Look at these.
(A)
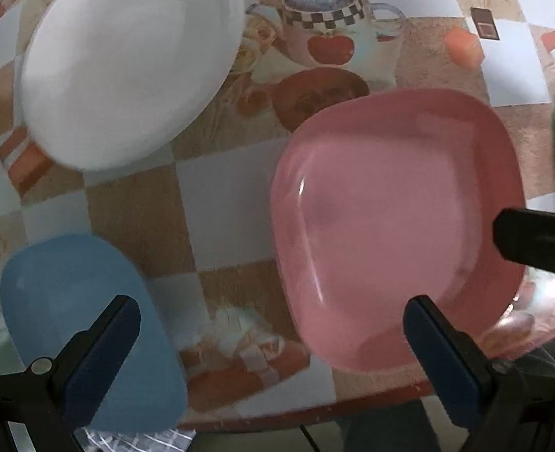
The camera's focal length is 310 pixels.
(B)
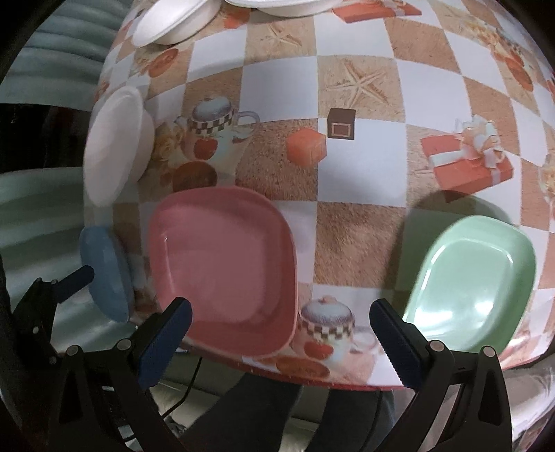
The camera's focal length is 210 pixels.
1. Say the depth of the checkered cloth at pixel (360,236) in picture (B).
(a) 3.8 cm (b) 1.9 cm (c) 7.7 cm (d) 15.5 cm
d
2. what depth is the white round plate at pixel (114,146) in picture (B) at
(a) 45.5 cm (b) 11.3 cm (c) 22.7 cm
c
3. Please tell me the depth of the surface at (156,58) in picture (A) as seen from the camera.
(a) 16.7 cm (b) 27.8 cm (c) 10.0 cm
a
